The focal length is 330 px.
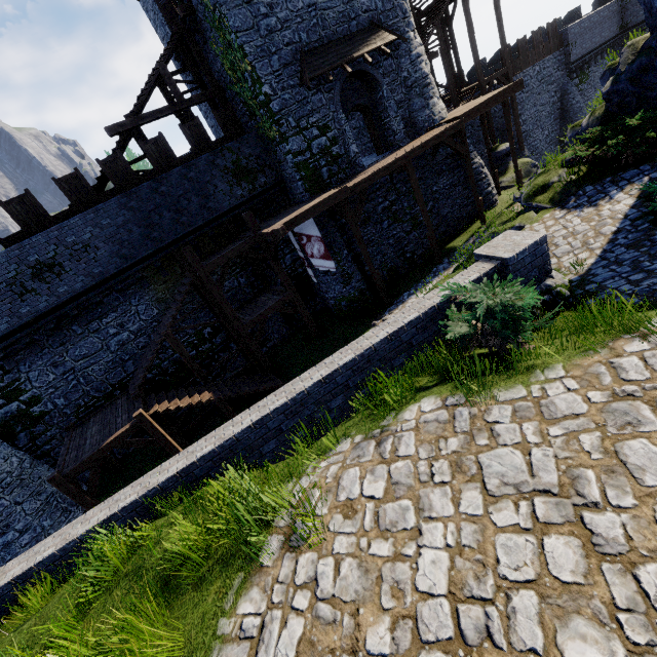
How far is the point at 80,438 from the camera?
12.7 metres

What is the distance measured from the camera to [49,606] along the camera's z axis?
450 cm

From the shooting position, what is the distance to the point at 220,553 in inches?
153

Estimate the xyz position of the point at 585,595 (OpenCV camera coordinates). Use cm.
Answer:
(178, 185, 228)

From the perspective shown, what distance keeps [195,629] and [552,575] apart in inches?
132

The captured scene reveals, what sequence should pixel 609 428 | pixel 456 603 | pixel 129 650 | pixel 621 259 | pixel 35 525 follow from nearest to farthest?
pixel 456 603 < pixel 609 428 < pixel 129 650 < pixel 621 259 < pixel 35 525

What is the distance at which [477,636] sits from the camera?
2.35 meters

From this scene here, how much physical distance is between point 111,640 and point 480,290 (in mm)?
6174

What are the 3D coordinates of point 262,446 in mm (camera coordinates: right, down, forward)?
(-1231, 2185, 6105)

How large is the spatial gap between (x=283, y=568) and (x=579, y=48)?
42.3m

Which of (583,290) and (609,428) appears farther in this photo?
(583,290)

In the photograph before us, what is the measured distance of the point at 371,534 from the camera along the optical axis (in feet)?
10.8

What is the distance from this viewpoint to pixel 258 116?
16.0 meters

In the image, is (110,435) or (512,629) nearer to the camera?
(512,629)

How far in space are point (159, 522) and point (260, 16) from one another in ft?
60.8

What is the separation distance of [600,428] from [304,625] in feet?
10.7

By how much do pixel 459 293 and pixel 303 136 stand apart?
1438 cm

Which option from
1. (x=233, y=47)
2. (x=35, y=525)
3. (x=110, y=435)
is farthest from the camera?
(x=233, y=47)

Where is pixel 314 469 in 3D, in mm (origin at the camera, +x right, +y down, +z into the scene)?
(-191, 1940, 4516)

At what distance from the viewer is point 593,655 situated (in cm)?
206

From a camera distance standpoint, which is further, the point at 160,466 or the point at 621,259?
the point at 621,259

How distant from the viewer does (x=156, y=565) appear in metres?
4.23

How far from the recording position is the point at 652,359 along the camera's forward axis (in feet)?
11.3
